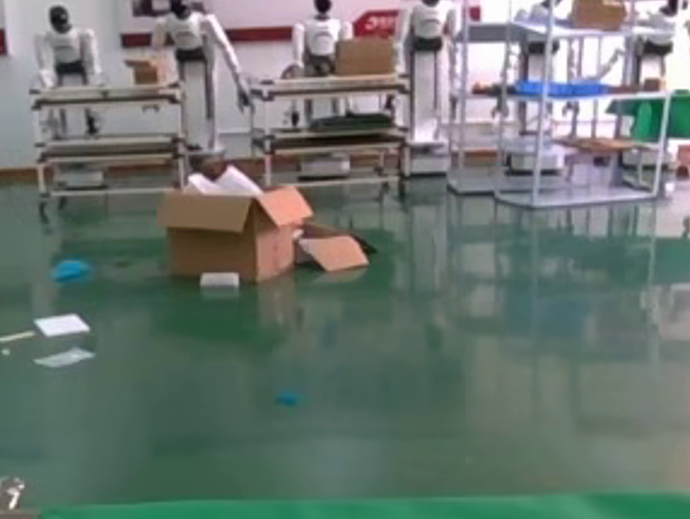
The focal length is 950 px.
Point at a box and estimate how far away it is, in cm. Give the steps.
Position in the image: (220, 232)
Edges: (168, 237), (293, 234)
Apparent size = sqrt((293 - 168)^2 + (237 - 234)^2) = 125 px
Actual size ≈ 57.6 cm
Distance from the camera = focal length * actual size / apparent size = 950 * 57.6 / 125 = 437.8 cm
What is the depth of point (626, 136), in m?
6.24
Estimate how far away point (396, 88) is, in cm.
653.8
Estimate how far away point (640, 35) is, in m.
6.04
